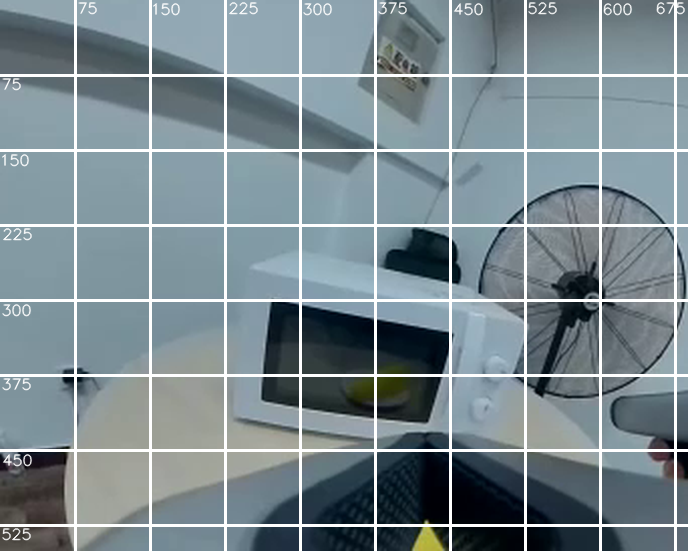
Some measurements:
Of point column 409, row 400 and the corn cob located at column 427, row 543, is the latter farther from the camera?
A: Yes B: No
B

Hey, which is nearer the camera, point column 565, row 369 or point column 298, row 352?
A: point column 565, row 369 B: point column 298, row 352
B

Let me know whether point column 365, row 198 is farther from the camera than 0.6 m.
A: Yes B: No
A

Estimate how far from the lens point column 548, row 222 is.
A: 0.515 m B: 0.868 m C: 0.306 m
B

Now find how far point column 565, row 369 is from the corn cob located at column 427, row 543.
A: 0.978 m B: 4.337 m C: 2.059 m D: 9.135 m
A

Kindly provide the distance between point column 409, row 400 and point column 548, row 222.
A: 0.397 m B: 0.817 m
B

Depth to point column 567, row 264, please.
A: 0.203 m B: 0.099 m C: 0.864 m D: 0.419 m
C

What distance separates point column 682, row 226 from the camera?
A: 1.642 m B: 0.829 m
B

